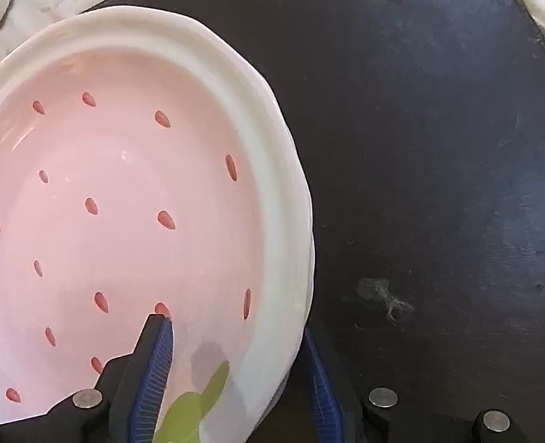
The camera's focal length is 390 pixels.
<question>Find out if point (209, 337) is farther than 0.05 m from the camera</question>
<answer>Yep.</answer>
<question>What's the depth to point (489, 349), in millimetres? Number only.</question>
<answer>125</answer>
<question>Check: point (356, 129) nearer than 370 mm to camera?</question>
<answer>Yep.</answer>
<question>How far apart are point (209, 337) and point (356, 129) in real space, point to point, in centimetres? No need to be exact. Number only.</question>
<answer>10</answer>
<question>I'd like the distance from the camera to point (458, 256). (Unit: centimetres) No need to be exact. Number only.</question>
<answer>13</answer>
